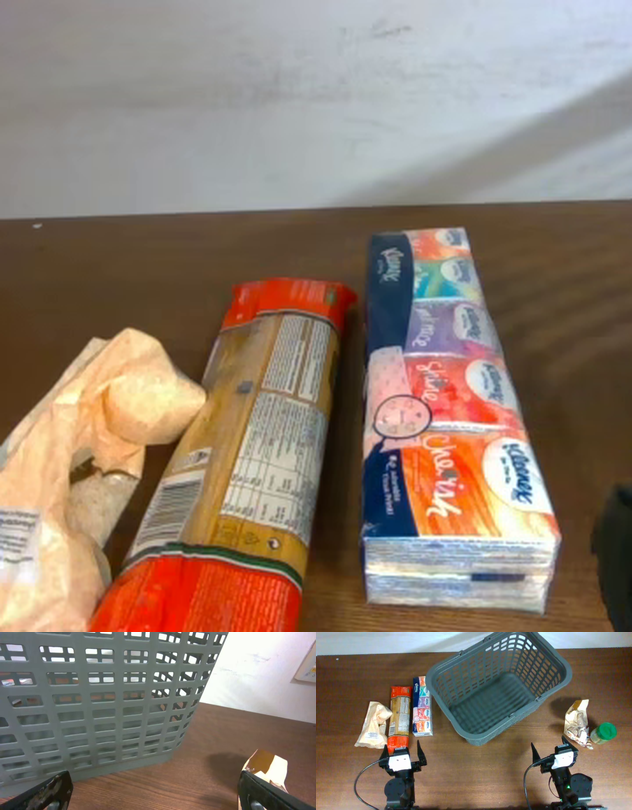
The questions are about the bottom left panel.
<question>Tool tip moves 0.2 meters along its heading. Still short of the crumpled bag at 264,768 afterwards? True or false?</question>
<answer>False.</answer>
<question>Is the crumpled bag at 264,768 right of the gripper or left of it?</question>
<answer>right</answer>
